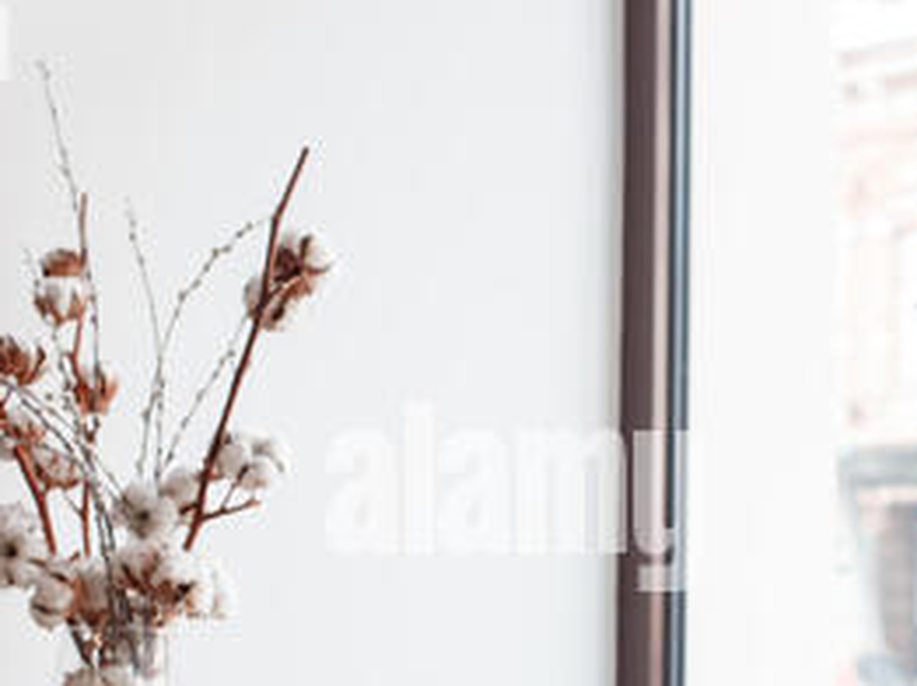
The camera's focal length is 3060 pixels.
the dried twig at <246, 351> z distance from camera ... 7.1 ft
